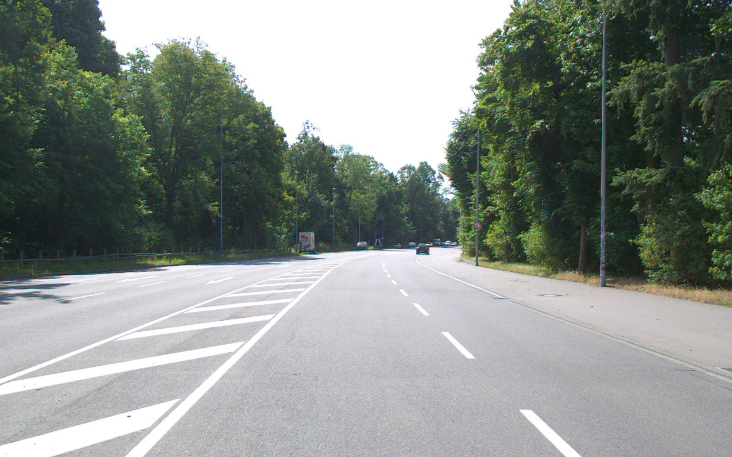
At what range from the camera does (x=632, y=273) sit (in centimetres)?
3010

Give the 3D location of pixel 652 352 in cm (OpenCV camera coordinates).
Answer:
(435, 180, 1090)

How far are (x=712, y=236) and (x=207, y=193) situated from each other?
45.8m

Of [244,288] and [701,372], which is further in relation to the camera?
[244,288]

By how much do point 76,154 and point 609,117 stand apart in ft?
98.8

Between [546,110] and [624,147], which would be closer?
[624,147]

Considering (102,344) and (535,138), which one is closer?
(102,344)

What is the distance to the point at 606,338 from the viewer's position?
1226cm

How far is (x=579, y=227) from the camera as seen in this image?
121ft

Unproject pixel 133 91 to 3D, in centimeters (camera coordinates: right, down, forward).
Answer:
(-1944, -1090, 5974)

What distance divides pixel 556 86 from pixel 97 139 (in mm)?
25368

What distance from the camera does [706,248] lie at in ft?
77.9

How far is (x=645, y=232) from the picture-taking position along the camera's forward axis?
979 inches

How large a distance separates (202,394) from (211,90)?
52806 millimetres

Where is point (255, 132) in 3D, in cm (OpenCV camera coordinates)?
(-1113, -923, 7197)

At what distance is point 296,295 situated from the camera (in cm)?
2018

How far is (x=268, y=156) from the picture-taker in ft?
241

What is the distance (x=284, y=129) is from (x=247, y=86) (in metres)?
7.16

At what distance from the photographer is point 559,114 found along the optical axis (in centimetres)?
3244

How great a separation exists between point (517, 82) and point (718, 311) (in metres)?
20.3

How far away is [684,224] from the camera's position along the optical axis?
23538 millimetres

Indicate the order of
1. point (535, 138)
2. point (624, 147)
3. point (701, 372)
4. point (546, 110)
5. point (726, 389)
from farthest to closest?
1. point (535, 138)
2. point (546, 110)
3. point (624, 147)
4. point (701, 372)
5. point (726, 389)

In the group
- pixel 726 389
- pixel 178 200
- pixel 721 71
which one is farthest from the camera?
pixel 178 200
